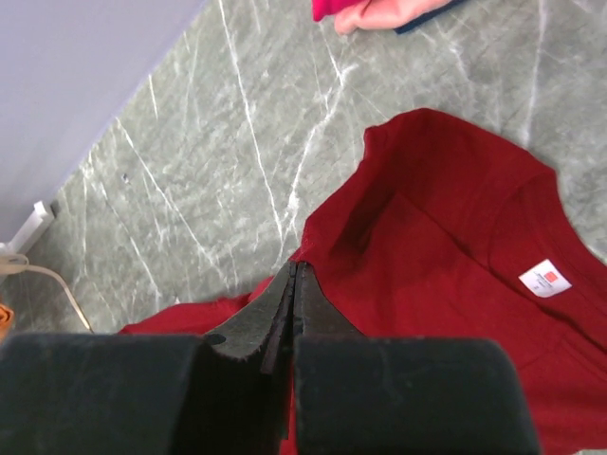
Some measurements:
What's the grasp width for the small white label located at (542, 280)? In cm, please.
2.4 centimetres
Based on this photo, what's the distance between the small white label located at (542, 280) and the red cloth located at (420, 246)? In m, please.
0.097 metres
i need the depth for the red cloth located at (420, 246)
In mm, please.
330 millimetres
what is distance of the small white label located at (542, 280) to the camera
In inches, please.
11.3 inches
